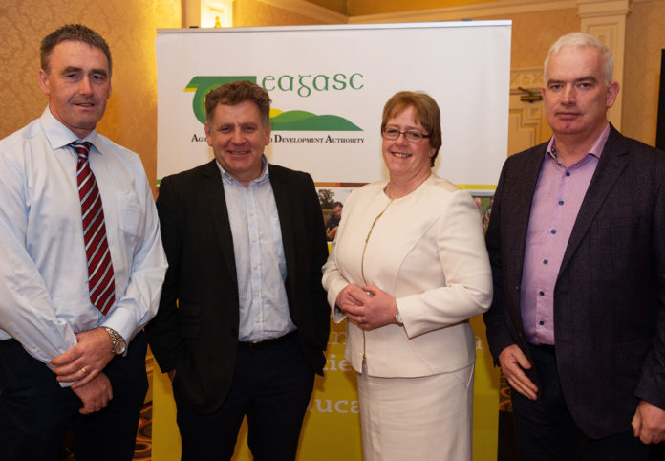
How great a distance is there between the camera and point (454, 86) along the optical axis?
2.98m

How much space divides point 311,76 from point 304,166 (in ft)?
1.63

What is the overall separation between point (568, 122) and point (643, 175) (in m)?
0.28

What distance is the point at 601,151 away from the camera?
72.8 inches

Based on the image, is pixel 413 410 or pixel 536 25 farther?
pixel 536 25

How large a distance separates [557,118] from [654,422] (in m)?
0.98

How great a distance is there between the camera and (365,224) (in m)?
2.04

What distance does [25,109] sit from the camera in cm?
360

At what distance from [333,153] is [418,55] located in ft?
2.22

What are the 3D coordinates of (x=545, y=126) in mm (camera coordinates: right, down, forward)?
(2359, -1151, 6332)

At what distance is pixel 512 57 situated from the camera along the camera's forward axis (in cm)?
636

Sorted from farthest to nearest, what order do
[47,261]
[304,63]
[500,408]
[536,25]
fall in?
[536,25], [500,408], [304,63], [47,261]

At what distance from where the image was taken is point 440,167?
3.03m

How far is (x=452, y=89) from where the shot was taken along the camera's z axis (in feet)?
9.80

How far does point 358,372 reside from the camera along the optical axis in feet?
6.72

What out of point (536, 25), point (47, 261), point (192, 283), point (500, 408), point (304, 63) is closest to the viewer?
point (47, 261)

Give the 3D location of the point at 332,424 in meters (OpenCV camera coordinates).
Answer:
(0.00, 1.08, 3.18)

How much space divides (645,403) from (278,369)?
1200 millimetres

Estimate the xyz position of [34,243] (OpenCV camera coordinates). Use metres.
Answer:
(-0.88, 0.04, 1.68)

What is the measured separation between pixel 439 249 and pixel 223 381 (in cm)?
88

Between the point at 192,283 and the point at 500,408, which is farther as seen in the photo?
the point at 500,408

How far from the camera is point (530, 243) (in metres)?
1.93

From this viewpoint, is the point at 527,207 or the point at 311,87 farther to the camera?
the point at 311,87
